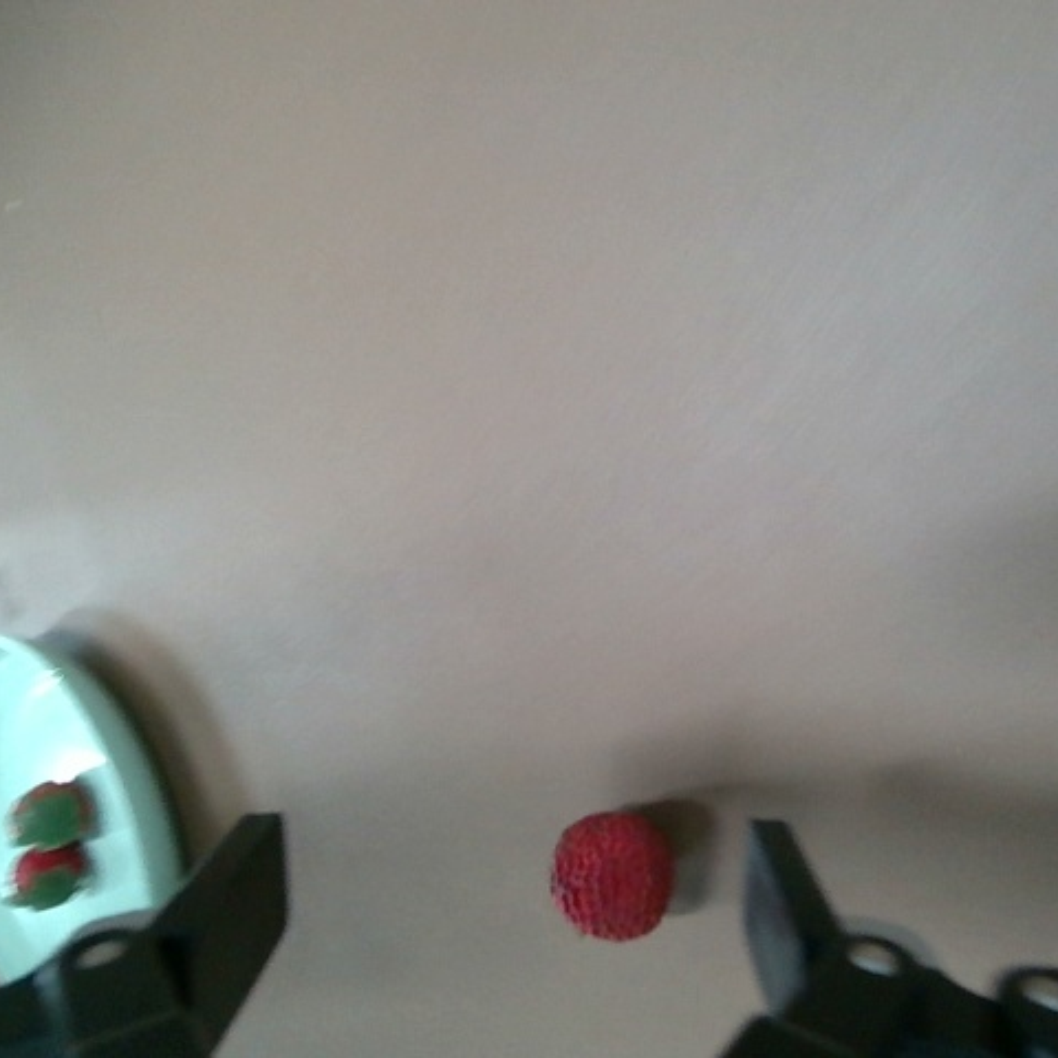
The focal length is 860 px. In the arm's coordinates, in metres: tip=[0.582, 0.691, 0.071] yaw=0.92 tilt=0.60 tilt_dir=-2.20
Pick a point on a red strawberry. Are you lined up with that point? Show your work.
Red strawberry: pixel (613, 865)
Where the gripper would land, going straight down: (698, 725)
Gap right in the image: about -0.011 m
Gap up in the image: about -0.031 m
Image right, in the arm's axes = (cos(yaw), sin(yaw)) = (cos(0.92), sin(0.92)) = (0.606, 0.796)
Image up, in the arm's axes = (-sin(yaw), cos(yaw)) = (-0.796, 0.606)
Move = gap right * image right + gap up * image up = -0.011 * (0.606, 0.796) + (-0.031) * (-0.796, 0.606) = (0.018, -0.028) m
Target = tip + move = (0.582, 0.691) + (0.018, -0.028) = (0.600, 0.663) m
Distance to move = sqrt(0.018^2 + (-0.028)^2) = 0.033 m
Lined up (within 0.02 m)? 0.033 >= 0.02, so no
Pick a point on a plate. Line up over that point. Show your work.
Plate: pixel (23, 717)
Where the gripper would land, going straight down: (698, 725)
Gap right in the image: about -0.370 m
Gap up in the image: about -0.066 m
Image right, in the arm's axes = (cos(yaw), sin(yaw)) = (cos(0.92), sin(0.92)) = (0.606, 0.796)
Image up, in the arm's axes = (-sin(yaw), cos(yaw)) = (-0.796, 0.606)
Move = gap right * image right + gap up * image up = -0.370 * (0.606, 0.796) + (-0.066) * (-0.796, 0.606) = (-0.172, -0.335) m
Target = tip + move = (0.582, 0.691) + (-0.172, -0.335) = (0.410, 0.356) m
Distance to move = sqrt((-0.172)^2 + (-0.335)^2) = 0.377 m
Lined up before the move (within 0.02 m)? 0.377 >= 0.02, so no
